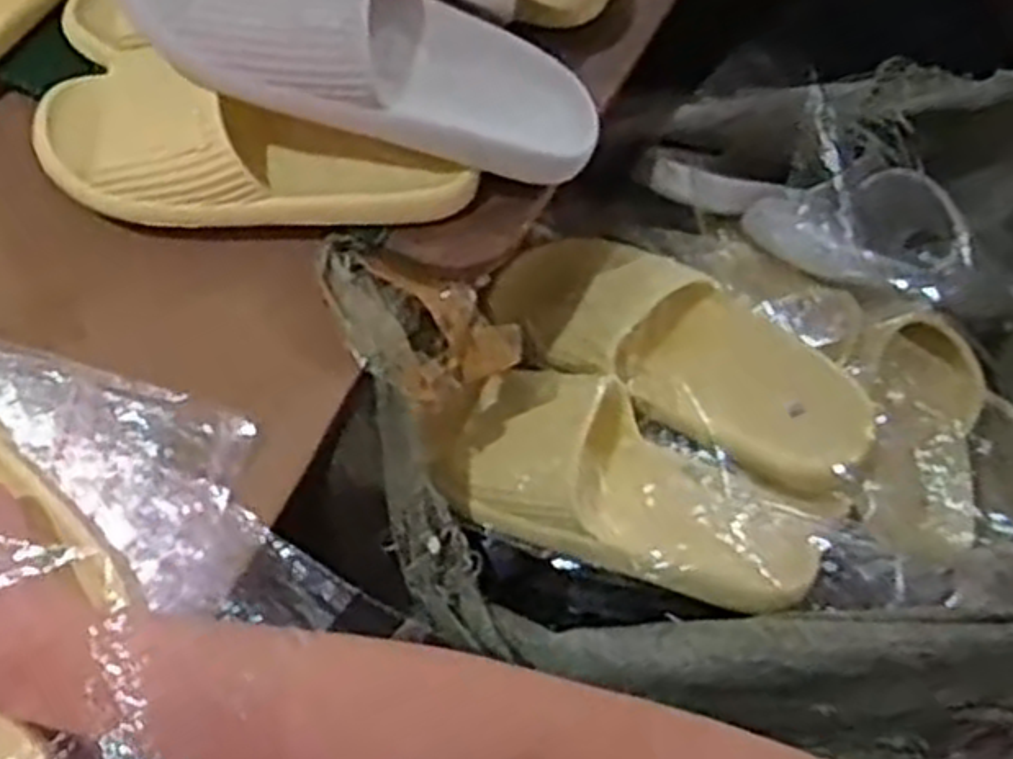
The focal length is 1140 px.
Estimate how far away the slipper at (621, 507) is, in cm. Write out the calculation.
Edge pixels: (422, 427), (821, 554)
Physical size across the line of sight ~ 25.0 cm
Size in pixels = sqrt((821 - 422)**2 + (554 - 427)**2) = 419 px
Distance from the camera = focal length * physical size / size in pixels = 1140 * 25.0 / 419 = 68.0 cm
